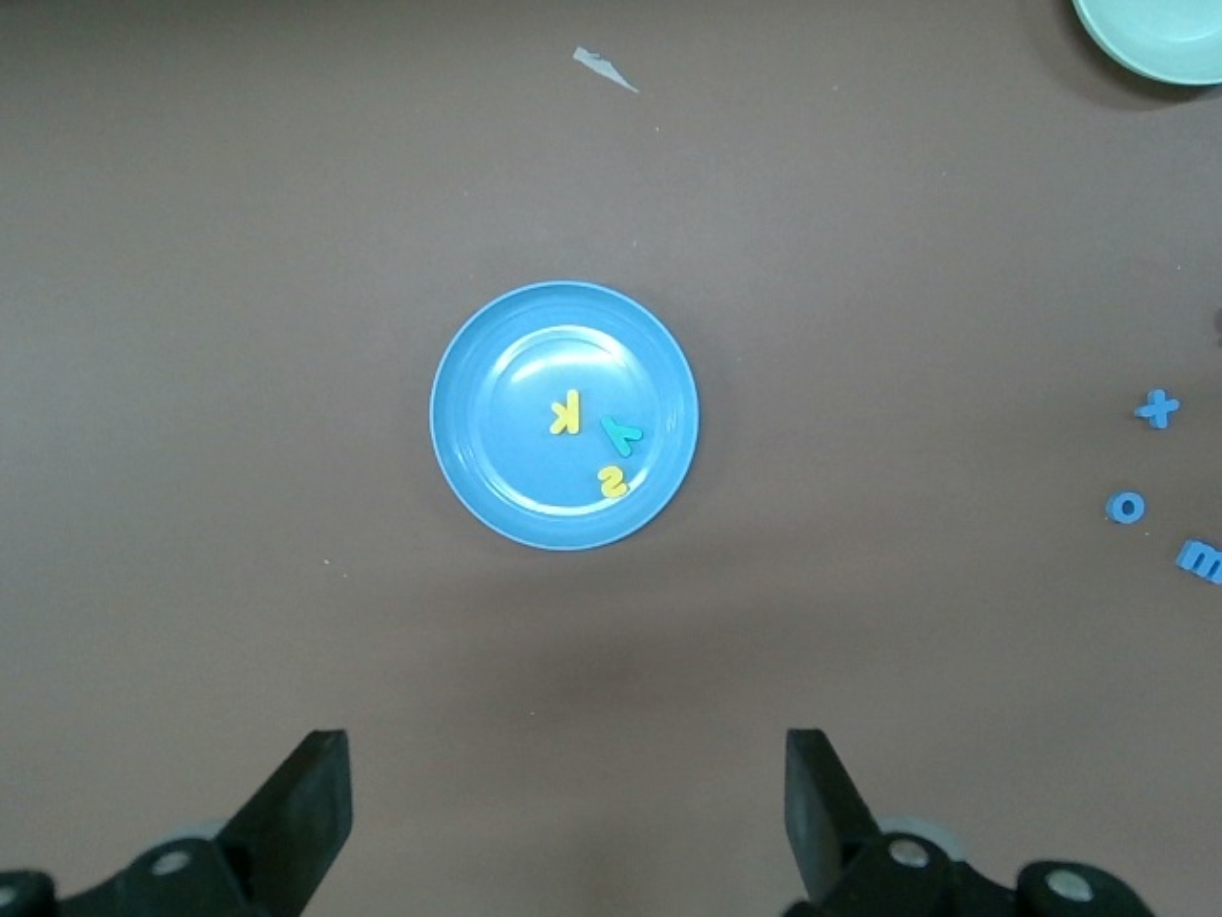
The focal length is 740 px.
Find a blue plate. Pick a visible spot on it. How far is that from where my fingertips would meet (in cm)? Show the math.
Where the fingertips would meet: at (570, 746), depth ≈ 16.4 cm
Blue plate: at (566, 409), depth ≈ 55.8 cm
Forward = object depth - fingertip depth = 55.8 - 16.4 = 39.4 cm
Right of the fingertips ≈ -2.8 cm
Down from the fingertips ≈ -10.5 cm
Total distance = sqrt(forward^2 + right^2 + down^2) = sqrt(39.4^2 + (-2.8)^2 + (-10.5)^2) = 40.9 cm
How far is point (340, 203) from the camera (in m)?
0.55
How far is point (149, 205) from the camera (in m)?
0.55
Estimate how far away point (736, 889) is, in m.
0.60
